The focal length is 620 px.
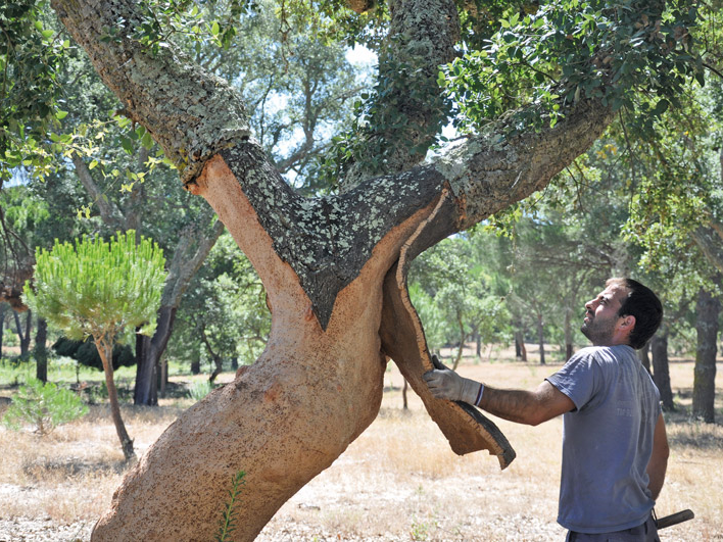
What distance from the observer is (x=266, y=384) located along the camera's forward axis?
277cm

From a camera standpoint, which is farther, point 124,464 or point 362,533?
point 124,464

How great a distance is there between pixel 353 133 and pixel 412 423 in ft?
41.6

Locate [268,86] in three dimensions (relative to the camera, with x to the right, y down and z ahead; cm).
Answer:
(-281, -556, 1868)

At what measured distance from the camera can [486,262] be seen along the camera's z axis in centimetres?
2642

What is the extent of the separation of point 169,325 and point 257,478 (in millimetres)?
17073

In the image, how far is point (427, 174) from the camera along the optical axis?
3127 millimetres

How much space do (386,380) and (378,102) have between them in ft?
107

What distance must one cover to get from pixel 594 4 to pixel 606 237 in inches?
681

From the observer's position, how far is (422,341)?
2916mm

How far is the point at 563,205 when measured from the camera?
7569mm

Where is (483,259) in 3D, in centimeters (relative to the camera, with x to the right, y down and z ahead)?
(522, -48, 2643)

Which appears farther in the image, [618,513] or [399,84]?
[399,84]

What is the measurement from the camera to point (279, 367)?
9.20ft

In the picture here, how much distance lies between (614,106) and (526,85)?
3.16m

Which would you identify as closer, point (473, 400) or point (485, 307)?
point (473, 400)

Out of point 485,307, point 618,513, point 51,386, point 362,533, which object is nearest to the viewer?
point 618,513

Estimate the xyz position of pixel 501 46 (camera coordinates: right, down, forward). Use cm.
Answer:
(75, -121, 332)

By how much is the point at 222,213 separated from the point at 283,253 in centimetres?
44

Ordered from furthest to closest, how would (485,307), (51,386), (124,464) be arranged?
(485,307) > (51,386) > (124,464)

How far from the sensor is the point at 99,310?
34.4 feet

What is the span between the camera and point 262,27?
17209mm

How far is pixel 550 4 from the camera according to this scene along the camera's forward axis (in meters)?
3.31
